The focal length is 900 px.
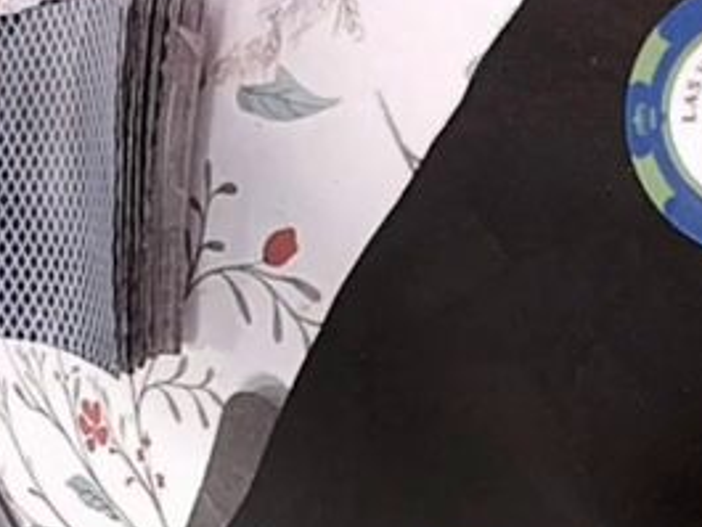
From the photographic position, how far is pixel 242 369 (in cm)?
20.0

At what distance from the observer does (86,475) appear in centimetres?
25.2

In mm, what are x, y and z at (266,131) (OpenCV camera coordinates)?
(-18, -28, 192)

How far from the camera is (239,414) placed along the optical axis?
19.7cm

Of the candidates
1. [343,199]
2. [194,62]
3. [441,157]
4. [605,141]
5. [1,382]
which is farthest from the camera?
[1,382]

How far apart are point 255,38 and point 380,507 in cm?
10.3

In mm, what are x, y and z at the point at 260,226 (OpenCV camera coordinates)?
(-19, -8, 194)

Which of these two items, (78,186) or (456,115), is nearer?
(456,115)

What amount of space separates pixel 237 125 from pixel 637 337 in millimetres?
105

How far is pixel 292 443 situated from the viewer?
18.1 cm

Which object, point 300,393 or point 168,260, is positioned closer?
point 300,393

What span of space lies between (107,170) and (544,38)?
9.6 centimetres

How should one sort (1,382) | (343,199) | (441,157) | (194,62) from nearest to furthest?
(441,157) < (343,199) < (194,62) < (1,382)

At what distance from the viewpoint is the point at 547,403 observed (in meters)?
0.141

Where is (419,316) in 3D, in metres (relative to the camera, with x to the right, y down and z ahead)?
(0.012, 0.009, 0.158)

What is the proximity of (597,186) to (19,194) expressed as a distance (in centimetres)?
14.1

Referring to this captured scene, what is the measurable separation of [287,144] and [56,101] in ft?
0.190

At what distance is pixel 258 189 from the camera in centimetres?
19.4

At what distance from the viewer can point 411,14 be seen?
16.3 cm

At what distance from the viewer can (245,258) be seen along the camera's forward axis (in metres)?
0.197

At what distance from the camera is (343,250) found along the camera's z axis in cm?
17.6

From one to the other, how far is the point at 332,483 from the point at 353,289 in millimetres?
39

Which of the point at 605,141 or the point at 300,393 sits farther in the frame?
the point at 300,393
